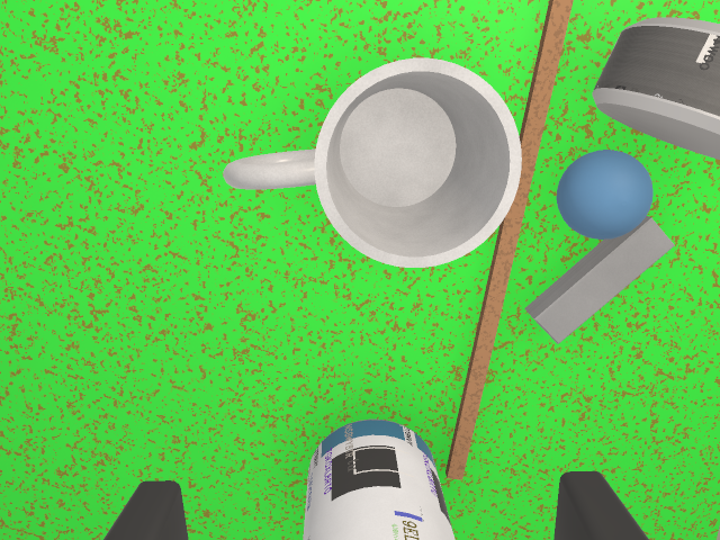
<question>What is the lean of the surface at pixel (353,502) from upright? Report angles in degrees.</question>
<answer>0</answer>
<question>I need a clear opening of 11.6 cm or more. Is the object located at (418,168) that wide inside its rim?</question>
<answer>No.</answer>
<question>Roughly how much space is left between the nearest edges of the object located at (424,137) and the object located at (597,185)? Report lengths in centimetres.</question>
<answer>4.2</answer>
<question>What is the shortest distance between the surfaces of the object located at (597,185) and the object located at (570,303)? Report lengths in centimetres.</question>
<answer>0.7</answer>
